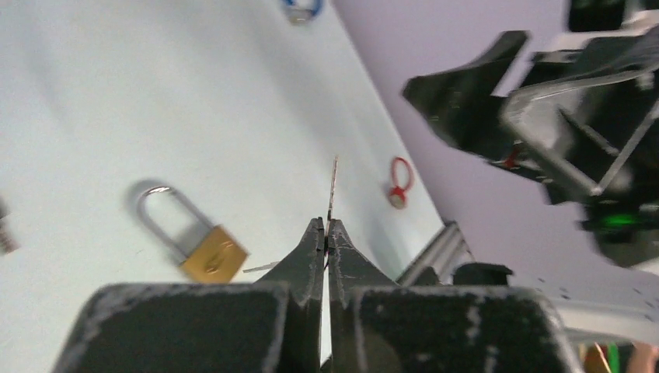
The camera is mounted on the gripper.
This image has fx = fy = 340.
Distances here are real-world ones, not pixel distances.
distance between point x=32, y=207 and point x=374, y=163 = 49.0 cm.
range point x=354, y=306 to point x=556, y=251 = 80.0 cm.
larger camera distance point x=164, y=353 or point x=256, y=206 = Point x=256, y=206.
